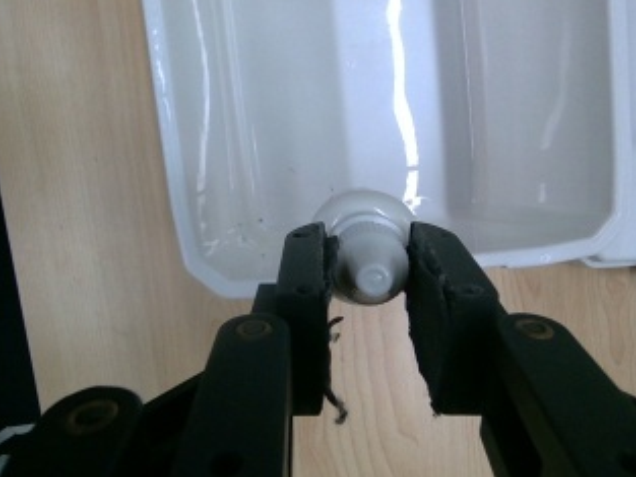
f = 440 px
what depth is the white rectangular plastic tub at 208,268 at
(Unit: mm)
171 millimeters from the camera.
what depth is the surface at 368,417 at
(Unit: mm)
308 millimeters from the camera.
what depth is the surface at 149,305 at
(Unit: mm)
297 millimeters from the camera.
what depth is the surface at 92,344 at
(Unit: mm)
299 millimeters from the camera.
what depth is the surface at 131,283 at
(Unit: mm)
295 millimeters from the camera.
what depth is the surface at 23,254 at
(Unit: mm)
292 millimeters from the camera.
